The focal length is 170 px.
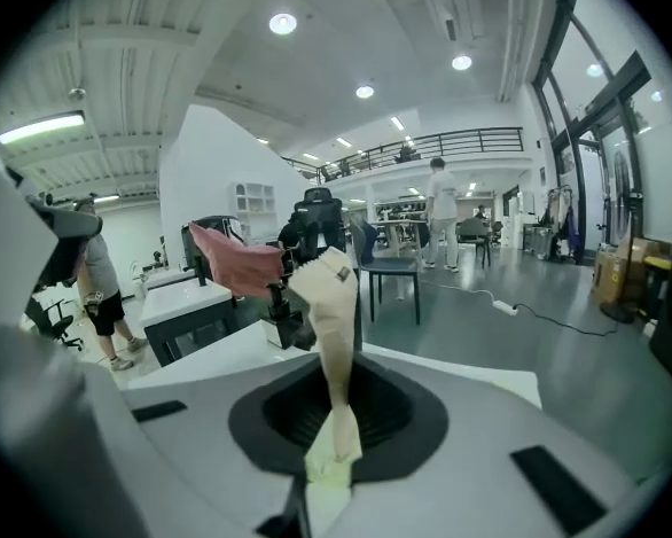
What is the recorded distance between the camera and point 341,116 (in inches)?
210.48

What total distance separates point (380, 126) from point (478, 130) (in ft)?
12.56

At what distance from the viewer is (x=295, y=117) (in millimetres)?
5429

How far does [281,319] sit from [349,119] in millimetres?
7888

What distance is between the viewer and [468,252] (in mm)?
3362

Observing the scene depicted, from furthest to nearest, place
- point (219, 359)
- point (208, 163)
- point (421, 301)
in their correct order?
point (208, 163) > point (421, 301) > point (219, 359)

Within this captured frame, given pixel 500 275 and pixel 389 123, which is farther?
pixel 389 123

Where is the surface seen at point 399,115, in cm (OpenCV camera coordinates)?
(229.5, -568.2, 486.7)

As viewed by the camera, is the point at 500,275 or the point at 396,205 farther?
the point at 396,205

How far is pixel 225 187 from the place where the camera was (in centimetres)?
280.0

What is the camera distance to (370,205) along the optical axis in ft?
19.16

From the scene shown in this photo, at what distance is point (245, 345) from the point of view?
354 millimetres

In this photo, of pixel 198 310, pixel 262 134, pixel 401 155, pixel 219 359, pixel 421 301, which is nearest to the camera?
pixel 219 359

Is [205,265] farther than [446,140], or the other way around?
[446,140]

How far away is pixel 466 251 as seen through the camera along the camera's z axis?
3540mm

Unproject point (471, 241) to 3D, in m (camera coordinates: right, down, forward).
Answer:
(2.149, -0.437, 2.283)

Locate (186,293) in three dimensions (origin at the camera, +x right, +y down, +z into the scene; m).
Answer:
(-0.801, 0.129, 0.760)

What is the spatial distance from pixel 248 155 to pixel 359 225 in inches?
136.86

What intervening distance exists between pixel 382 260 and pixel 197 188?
3221mm

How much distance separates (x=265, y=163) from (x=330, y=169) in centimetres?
416.9

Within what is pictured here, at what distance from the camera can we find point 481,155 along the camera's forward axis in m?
3.35

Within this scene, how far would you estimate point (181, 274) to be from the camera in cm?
130.4

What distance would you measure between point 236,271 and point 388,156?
247.86 inches
